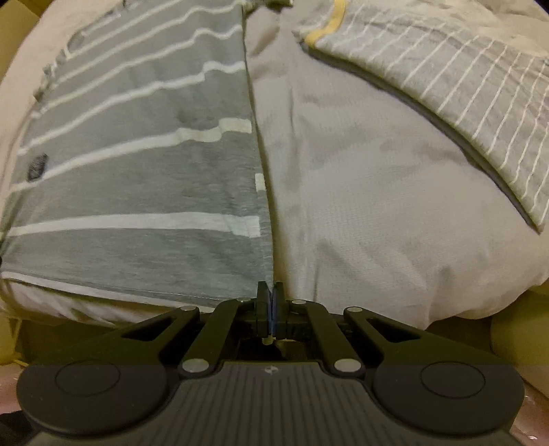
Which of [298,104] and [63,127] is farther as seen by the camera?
[63,127]

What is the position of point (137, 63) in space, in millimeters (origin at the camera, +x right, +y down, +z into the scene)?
(-173, -224, 247)

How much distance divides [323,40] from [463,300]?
0.256 metres

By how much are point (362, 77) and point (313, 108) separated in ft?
0.194

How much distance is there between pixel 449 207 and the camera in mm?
164

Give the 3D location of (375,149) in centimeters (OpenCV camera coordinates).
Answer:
(8.4, -6.7, 18.2)

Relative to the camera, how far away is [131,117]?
229 mm

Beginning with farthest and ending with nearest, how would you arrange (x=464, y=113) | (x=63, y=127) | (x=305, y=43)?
(x=63, y=127) → (x=305, y=43) → (x=464, y=113)

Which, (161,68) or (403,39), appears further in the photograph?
(161,68)

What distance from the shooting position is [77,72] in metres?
0.290

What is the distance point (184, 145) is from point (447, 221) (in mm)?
225

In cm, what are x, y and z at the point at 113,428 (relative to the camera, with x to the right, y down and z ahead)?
(-3.0, 3.8, 3.2)

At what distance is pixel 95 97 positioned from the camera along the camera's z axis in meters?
0.256

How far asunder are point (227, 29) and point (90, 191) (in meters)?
0.237

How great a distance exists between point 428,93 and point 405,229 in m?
0.121

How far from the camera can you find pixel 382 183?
0.586 feet

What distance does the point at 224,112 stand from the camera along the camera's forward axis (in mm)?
206

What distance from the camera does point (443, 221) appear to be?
0.535 ft

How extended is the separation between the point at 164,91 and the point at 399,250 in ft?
0.881

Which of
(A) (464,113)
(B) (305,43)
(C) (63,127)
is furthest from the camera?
(C) (63,127)

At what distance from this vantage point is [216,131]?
20.4cm

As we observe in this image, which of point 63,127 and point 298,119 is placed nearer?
point 298,119

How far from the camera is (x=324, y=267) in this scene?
0.586 ft
